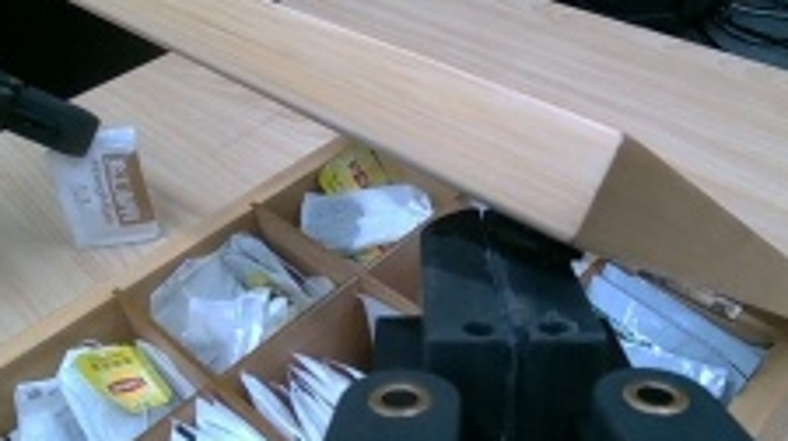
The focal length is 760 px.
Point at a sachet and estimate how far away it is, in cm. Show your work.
Location: (110, 187)
Endpoints: (59, 200), (141, 180)
Apparent size = √((141 - 59)² + (200 - 180)²) = 84 px
Actual size ≈ 4.7 cm
Depth = focal length × actual size / apparent size = 760 × 4.7 / 84 = 42.5 cm
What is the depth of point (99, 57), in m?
1.14
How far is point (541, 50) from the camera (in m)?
0.57
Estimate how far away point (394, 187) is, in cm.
35.7
